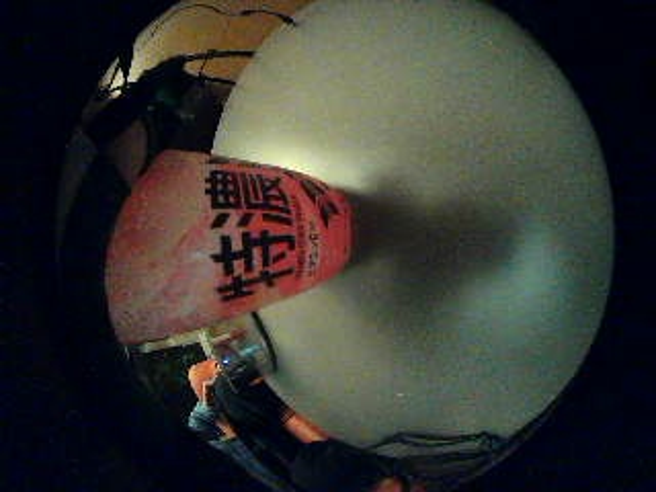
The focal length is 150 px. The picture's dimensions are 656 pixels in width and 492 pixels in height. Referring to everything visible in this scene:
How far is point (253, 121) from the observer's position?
0.460 ft

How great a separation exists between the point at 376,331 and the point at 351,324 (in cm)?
1.8

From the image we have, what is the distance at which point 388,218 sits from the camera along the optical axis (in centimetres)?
8.5

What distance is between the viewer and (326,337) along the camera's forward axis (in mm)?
113

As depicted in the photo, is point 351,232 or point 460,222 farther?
point 351,232

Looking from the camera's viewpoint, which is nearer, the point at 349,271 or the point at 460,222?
the point at 460,222

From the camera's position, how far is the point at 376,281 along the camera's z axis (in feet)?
0.30

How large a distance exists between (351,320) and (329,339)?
31 millimetres

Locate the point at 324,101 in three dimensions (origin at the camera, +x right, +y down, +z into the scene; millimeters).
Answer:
(-6, -105, 95)

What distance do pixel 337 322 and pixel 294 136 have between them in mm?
153

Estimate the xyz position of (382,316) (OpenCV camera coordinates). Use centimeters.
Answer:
(3.2, 5.2, 9.0)

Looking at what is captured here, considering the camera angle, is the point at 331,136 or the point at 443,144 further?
the point at 331,136

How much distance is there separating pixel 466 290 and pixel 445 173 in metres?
0.06

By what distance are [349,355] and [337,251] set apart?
0.297ft

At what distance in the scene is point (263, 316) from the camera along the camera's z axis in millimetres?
160

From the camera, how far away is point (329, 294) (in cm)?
10.8

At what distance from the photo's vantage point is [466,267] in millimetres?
64

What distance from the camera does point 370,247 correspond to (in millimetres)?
92

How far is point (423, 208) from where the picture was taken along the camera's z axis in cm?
7.5

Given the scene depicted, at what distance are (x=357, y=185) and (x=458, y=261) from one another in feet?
0.24

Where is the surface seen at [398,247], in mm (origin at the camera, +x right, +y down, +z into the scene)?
(37, 6, 83)
